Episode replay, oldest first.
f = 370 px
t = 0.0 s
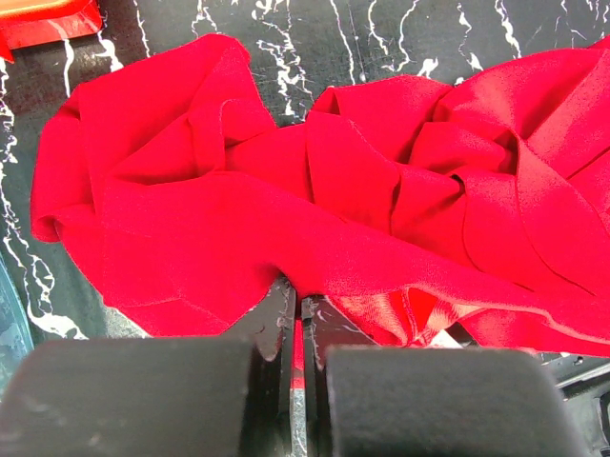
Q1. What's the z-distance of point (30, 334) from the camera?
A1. 264 millimetres

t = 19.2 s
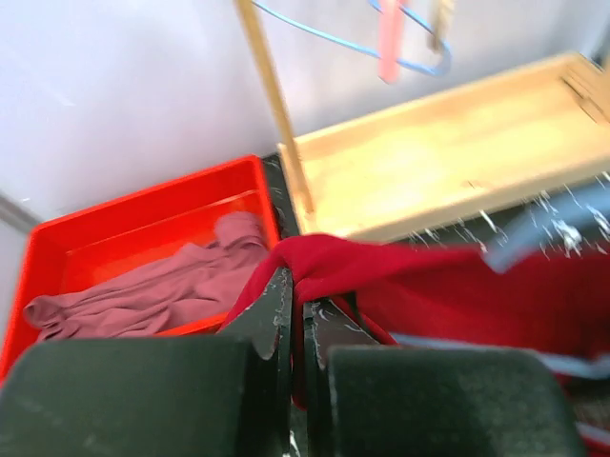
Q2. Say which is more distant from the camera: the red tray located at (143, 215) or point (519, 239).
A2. the red tray located at (143, 215)

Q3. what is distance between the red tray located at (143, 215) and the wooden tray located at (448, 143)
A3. 573 millimetres

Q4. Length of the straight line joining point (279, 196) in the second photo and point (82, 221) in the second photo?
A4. 360 millimetres

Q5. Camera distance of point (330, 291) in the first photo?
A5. 116 millimetres

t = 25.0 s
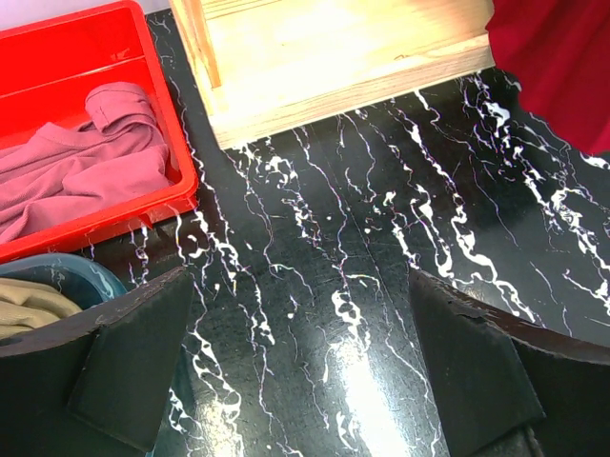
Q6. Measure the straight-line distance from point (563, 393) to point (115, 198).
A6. 428 millimetres

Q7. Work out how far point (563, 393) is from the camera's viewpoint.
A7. 62 millimetres

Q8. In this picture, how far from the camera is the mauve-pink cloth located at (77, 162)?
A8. 441 millimetres

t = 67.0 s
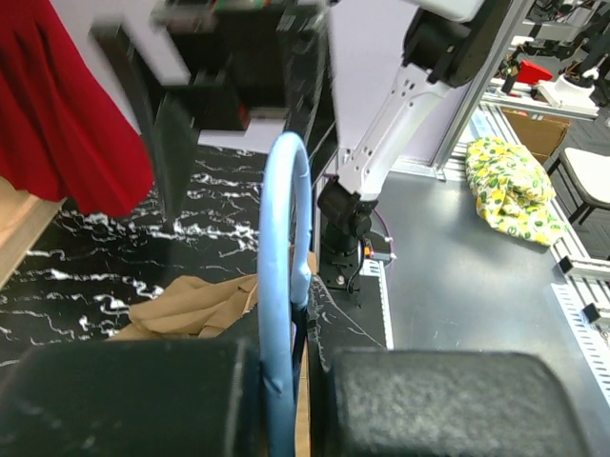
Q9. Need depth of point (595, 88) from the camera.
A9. 1233 millimetres

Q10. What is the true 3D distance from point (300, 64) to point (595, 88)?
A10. 1476 millimetres

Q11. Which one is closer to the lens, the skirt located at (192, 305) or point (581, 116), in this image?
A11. the skirt located at (192, 305)

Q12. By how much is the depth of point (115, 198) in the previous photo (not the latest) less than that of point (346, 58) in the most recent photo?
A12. 355 millimetres

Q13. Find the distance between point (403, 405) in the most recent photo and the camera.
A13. 40 millimetres

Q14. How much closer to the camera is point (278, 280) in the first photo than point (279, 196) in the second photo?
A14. 560 millimetres

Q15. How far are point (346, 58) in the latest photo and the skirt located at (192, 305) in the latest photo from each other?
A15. 568 millimetres

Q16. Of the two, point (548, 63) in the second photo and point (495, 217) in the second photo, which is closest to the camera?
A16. point (495, 217) in the second photo

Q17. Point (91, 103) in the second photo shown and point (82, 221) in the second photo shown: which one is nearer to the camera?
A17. point (91, 103) in the second photo shown

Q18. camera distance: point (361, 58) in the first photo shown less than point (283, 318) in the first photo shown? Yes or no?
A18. no

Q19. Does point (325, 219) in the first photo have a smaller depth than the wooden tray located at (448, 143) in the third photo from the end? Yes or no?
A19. yes

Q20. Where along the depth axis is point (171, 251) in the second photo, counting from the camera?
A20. 666 millimetres

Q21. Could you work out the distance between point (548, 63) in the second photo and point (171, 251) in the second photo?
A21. 767 millimetres

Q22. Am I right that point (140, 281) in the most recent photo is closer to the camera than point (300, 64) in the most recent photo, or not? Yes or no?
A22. no

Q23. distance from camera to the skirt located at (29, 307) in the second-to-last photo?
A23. 329 millimetres

